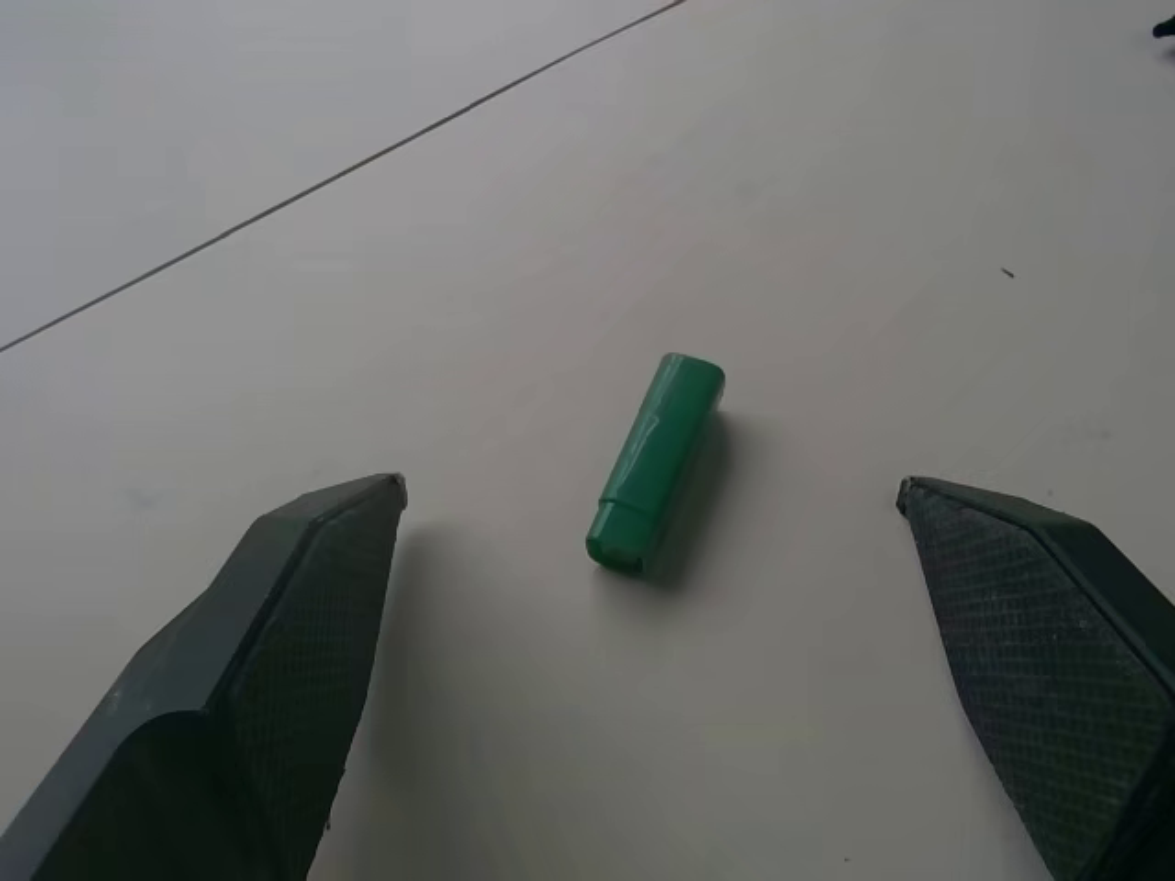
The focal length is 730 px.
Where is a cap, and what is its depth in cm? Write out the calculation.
Pixel: (654, 459)
Edge pixels: (608, 568), (700, 358)
Apparent size = sqrt((700 - 608)**2 + (568 - 358)**2) = 229 px
True size ~ 3.3 cm
Distance = focal length * true size / apparent size = 730 * 3.3 / 229 = 10.5 cm
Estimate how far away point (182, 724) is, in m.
0.055
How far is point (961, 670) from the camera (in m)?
0.086
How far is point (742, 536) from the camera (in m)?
0.103
